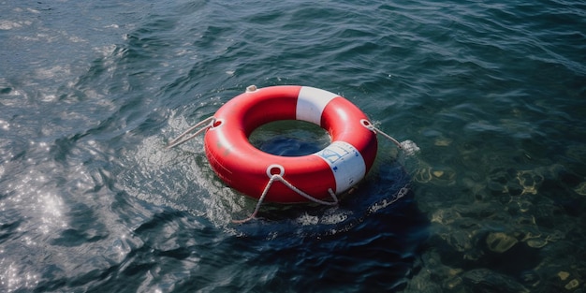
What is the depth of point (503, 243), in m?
4.000
